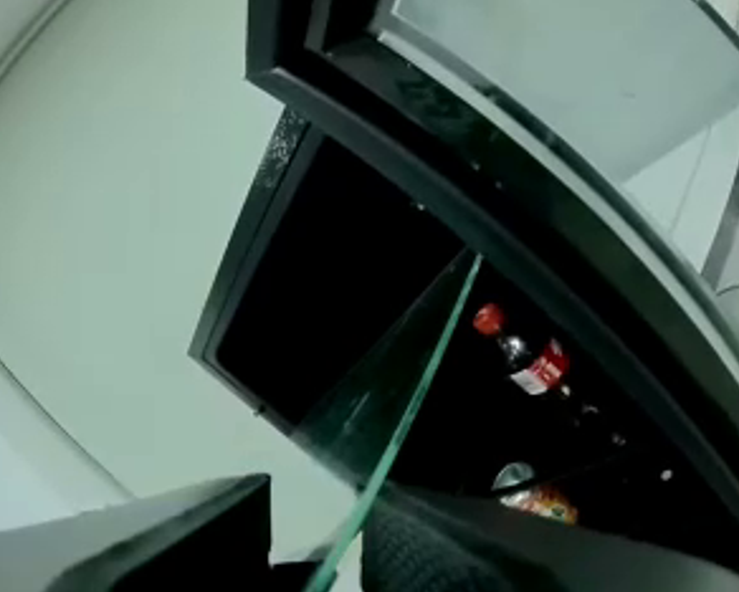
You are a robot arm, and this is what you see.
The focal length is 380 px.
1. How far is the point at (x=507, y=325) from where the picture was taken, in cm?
37.5
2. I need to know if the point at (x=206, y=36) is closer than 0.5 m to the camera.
no
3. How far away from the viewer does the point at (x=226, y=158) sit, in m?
1.036
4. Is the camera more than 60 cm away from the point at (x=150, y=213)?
yes
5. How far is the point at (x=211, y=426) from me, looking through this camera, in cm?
102.4
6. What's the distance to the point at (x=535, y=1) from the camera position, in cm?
8.7
